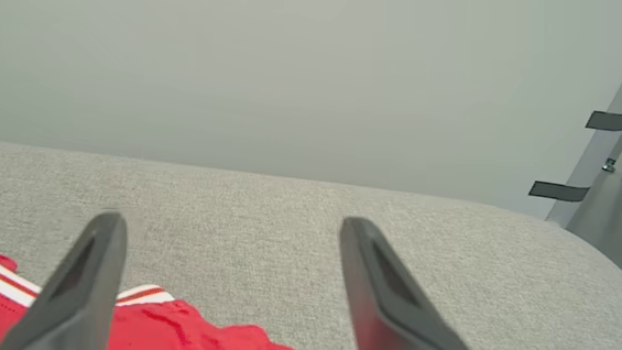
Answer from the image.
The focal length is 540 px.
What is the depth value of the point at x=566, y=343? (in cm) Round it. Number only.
32
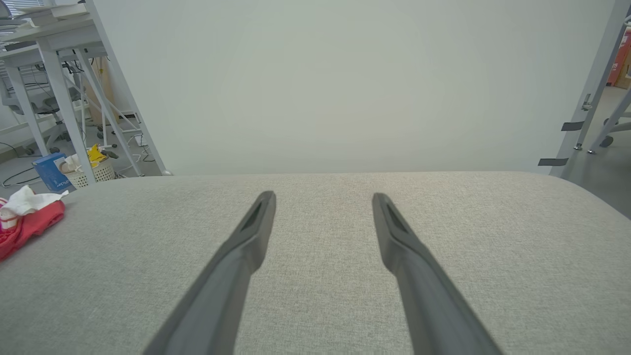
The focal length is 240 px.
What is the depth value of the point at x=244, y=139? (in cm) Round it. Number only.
73
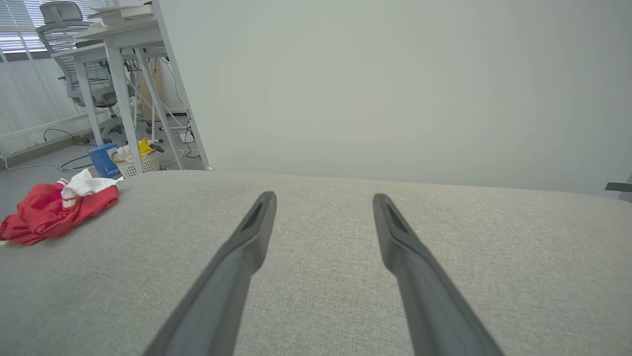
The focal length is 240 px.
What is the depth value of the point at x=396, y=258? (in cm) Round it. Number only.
8
